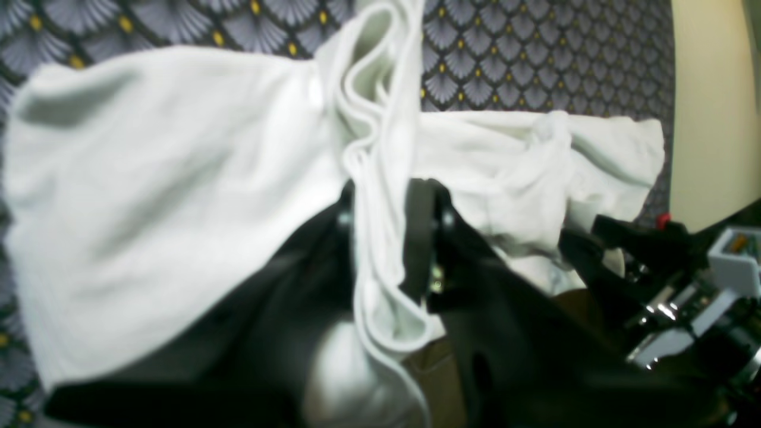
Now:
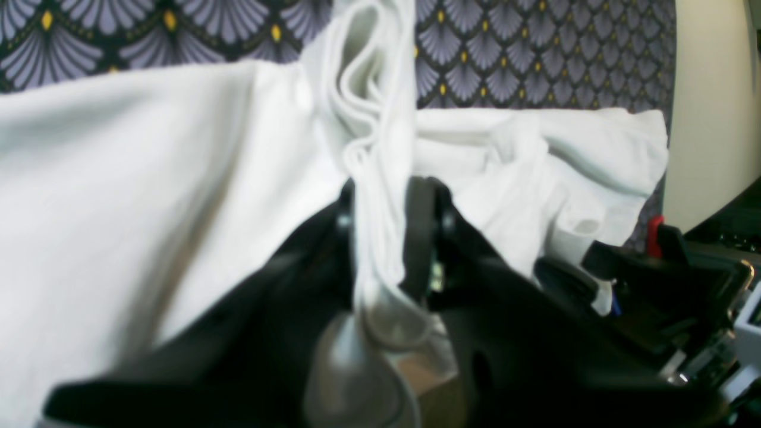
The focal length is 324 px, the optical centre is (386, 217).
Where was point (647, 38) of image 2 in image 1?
[648, 63]
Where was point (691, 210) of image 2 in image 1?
[697, 214]
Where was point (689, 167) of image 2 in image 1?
[693, 173]
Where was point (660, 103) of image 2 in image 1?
[661, 116]
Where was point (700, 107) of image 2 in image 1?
[701, 122]
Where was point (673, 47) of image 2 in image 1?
[672, 69]
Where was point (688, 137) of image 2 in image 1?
[690, 146]
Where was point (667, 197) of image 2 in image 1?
[673, 198]
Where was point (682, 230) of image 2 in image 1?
[689, 228]
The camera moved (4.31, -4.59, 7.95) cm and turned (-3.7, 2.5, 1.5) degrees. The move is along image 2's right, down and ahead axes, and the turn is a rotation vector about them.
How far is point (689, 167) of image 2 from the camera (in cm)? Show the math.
Same point in image 1: (693, 173)
Lens distortion: small
Corrected for the turn = (693, 173) rotated by (3.7, -2.5, -1.5) degrees = (669, 146)
Disparity in y = 146 − 167 = -21 px
Pixels from centre = 146 − 217 = -71 px
Depth = (focal length × move down − pixels from centre × move ahead) / disparity = (324 × (-4.59) − (-71) × 7.95) / (-21) = (-1487.16 − (-564.45)) / (-21) = -922.71 / (-21) = 43.9 cm
